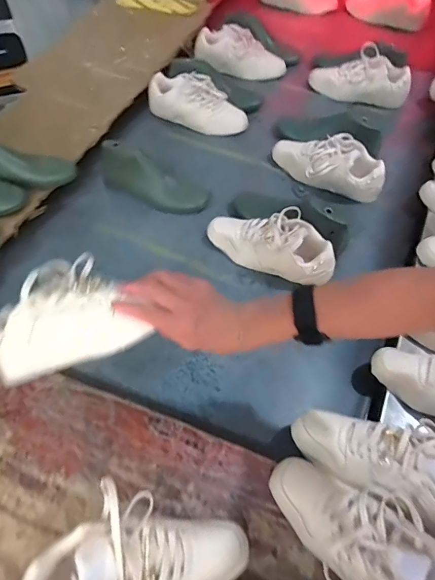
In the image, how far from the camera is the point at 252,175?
1.016 metres

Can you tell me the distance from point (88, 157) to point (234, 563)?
2.637ft

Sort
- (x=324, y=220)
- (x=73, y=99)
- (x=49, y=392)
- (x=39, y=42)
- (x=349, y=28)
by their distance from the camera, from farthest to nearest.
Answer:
(x=39, y=42) > (x=349, y=28) > (x=73, y=99) > (x=324, y=220) > (x=49, y=392)

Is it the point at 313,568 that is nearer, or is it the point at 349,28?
the point at 313,568

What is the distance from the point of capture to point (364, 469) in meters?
0.539

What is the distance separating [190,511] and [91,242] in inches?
22.34

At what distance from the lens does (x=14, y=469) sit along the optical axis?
0.571 m

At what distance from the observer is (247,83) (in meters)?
1.131

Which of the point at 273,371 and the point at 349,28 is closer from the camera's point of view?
the point at 273,371

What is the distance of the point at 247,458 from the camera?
0.583m

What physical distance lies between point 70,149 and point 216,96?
0.501 metres

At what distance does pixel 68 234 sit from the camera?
872mm

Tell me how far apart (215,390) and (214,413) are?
0.131 ft

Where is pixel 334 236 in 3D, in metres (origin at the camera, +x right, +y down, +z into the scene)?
(0.238, -0.109, 0.818)

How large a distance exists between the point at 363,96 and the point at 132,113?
2.304 ft

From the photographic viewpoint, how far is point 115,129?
42.06 inches

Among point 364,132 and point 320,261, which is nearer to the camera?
point 320,261

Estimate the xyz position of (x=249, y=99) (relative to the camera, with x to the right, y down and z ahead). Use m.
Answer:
(0.087, -0.525, 1.104)

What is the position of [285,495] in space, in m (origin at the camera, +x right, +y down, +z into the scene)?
(0.089, 0.271, 0.529)

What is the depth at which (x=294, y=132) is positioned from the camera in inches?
41.03

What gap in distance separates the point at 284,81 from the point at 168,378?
1.066 meters

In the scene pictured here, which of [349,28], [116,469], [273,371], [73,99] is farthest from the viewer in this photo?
[349,28]

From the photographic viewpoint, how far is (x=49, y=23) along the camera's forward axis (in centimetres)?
196.5
